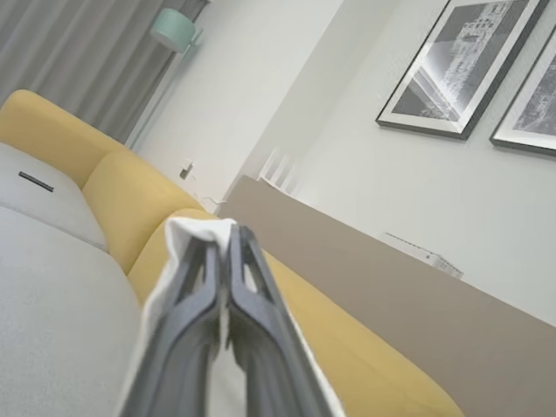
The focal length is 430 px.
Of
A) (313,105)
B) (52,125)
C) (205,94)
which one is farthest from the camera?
(205,94)

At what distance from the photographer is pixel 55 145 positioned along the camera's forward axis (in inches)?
95.97

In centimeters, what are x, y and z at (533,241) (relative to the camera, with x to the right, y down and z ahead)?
(69.3, 9.0, 125.3)

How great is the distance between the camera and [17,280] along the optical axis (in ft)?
2.859

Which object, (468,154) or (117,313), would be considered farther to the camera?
(468,154)

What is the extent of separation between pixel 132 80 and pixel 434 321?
10.537 feet

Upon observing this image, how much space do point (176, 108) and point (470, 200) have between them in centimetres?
213.5

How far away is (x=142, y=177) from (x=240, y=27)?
55.53 inches

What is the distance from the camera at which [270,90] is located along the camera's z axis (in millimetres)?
2107

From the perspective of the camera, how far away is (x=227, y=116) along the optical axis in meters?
2.313

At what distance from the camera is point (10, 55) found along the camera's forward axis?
2.925m

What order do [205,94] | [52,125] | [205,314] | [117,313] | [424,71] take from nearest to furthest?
1. [205,314]
2. [117,313]
3. [424,71]
4. [52,125]
5. [205,94]

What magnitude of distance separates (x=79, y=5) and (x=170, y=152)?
1554 mm

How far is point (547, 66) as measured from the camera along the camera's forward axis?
1453 mm

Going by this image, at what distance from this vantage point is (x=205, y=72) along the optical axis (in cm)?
287.5

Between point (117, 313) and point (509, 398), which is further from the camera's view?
point (117, 313)

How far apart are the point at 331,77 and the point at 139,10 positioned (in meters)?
2.140

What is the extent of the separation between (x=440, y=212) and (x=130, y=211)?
47.11 inches

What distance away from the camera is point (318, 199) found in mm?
1925

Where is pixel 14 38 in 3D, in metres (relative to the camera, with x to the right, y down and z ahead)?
(-1.961, -1.274, 2.907)

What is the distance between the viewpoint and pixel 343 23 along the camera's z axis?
2.029m

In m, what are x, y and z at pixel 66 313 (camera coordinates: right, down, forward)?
(-0.459, 0.229, 0.876)

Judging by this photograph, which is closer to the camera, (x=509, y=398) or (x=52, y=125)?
(x=509, y=398)
